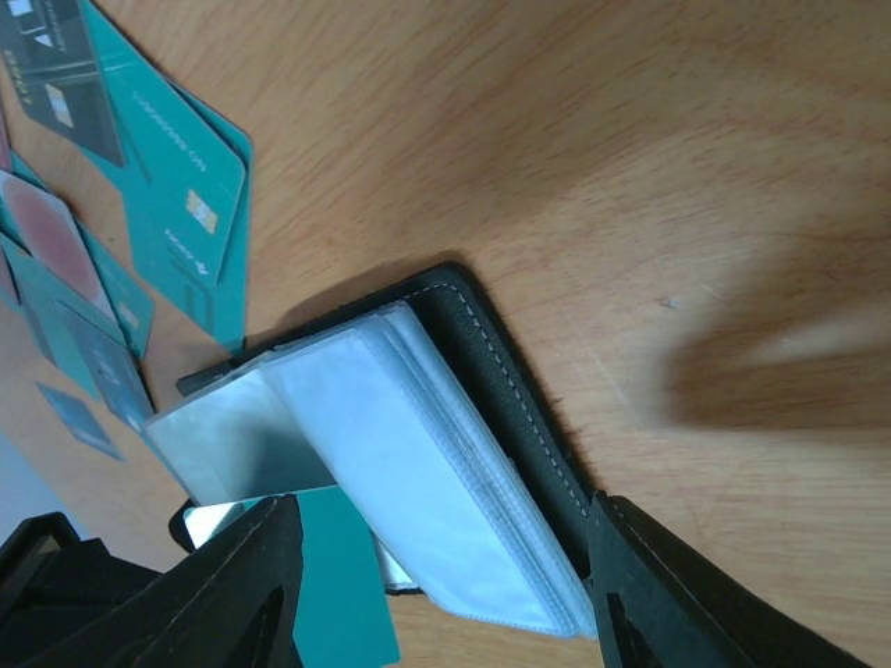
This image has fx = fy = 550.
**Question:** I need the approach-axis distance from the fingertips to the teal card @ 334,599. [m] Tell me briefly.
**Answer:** 0.048 m in the pointing direction.

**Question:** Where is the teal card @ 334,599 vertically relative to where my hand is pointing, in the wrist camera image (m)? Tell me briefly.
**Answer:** Roughly 0.082 m down.

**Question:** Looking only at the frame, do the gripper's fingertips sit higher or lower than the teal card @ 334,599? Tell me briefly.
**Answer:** The gripper's fingertips are higher in the frame.

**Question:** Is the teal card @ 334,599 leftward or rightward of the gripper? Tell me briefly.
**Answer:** Easy: left.

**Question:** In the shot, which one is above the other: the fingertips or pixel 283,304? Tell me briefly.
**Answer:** In the shot, pixel 283,304 is above the fingertips.

